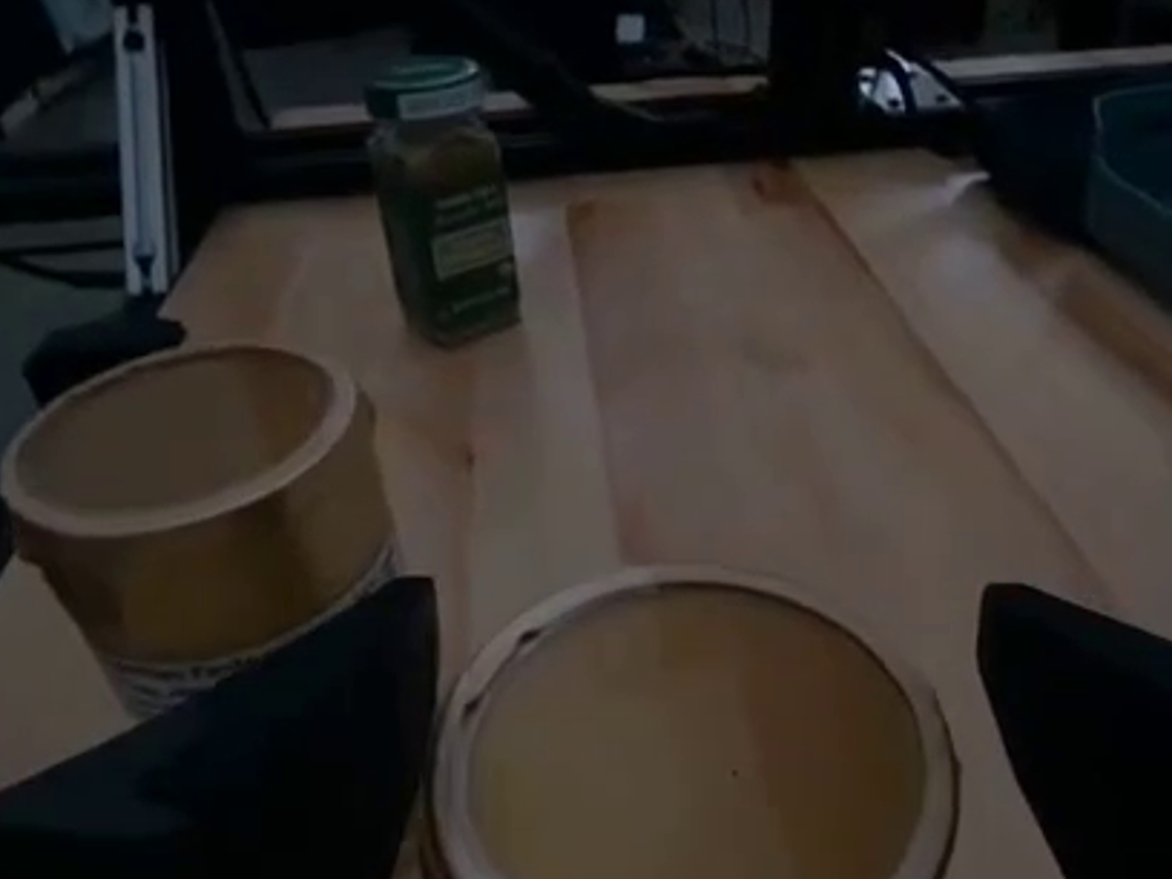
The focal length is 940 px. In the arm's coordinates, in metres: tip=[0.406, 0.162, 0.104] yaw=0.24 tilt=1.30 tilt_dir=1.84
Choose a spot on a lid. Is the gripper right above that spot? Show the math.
Lid: pixel (435, 87)
Where the gripper would land: (731, 688)
Gap right in the image: about -0.086 m
Gap up in the image: about 0.274 m
Image right, in the arm's axes = (cos(yaw), sin(yaw)) = (cos(0.24), sin(0.24)) = (0.971, 0.238)
Image up, in the arm's axes = (-sin(yaw), cos(yaw)) = (-0.238, 0.971)
Move = gap right * image right + gap up * image up = -0.086 * (0.971, 0.238) + 0.274 * (-0.238, 0.971) = (-0.149, 0.246) m
Goal = tip + move = (0.406, 0.162) + (-0.149, 0.246) = (0.257, 0.408) m
Distance to move = sqrt((-0.149)^2 + 0.246^2) = 0.288 m
Lined up (within 0.02 m)? 0.288 >= 0.02, so no
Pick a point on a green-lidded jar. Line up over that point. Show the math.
Green-lidded jar: pixel (435, 150)
Where the gripper would land: (731, 688)
Gap right in the image: about -0.091 m
Gap up in the image: about 0.272 m
Image right, in the arm's axes = (cos(yaw), sin(yaw)) = (cos(0.24), sin(0.24)) = (0.971, 0.238)
Image up, in the arm's axes = (-sin(yaw), cos(yaw)) = (-0.238, 0.971)
Move = gap right * image right + gap up * image up = -0.091 * (0.971, 0.238) + 0.272 * (-0.238, 0.971) = (-0.153, 0.242) m
Goal = tip + move = (0.406, 0.162) + (-0.153, 0.242) = (0.253, 0.404) m
Distance to move = sqrt((-0.153)^2 + 0.242^2) = 0.286 m
Lined up already (within 0.02 m)? 0.286 >= 0.02, so no
